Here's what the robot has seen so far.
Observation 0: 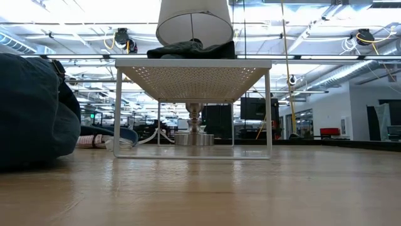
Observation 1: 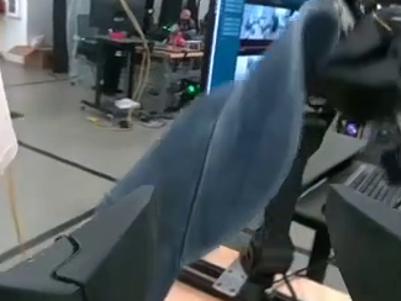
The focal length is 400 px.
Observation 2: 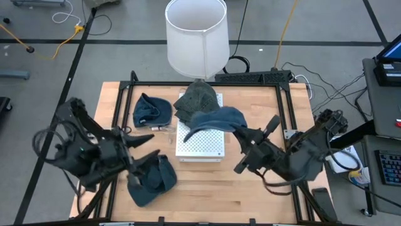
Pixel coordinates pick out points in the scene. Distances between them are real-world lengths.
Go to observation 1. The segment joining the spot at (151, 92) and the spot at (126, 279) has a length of 5.08 m.
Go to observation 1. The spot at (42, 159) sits 3.48 m from the camera.
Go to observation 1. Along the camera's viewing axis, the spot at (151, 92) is 5.06 m out.
